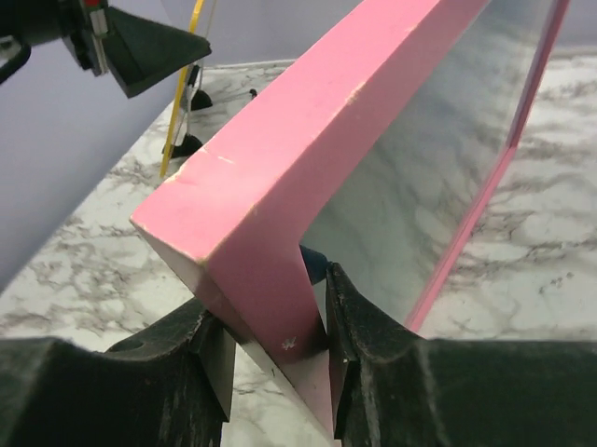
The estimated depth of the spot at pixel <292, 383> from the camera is 11.7 cm.
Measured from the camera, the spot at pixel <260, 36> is 80.2 cm away.
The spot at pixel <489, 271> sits 39.2 cm from the camera.
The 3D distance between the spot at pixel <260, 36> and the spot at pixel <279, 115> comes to 81.2 cm.
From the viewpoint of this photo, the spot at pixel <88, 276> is 53.0 cm away.
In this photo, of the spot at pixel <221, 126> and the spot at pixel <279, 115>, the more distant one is the spot at pixel <221, 126>.
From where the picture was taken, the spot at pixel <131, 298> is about 48.5 cm away.
